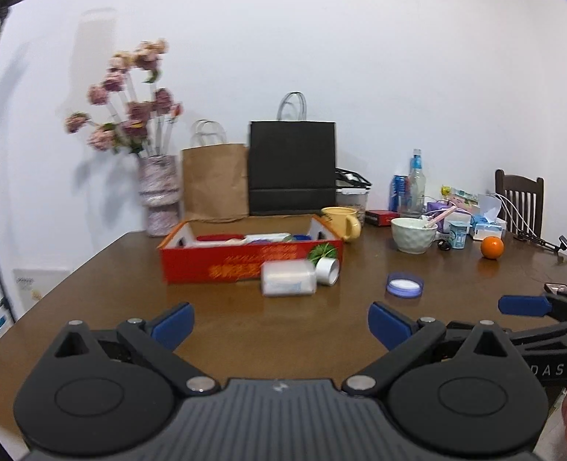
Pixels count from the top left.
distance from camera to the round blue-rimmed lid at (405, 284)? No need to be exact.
~42 cm
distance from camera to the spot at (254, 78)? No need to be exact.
~78 cm
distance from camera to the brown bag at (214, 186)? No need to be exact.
~79 cm
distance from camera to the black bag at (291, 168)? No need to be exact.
~77 cm
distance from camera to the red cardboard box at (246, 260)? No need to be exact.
~46 cm
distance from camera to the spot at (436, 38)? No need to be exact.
~79 cm
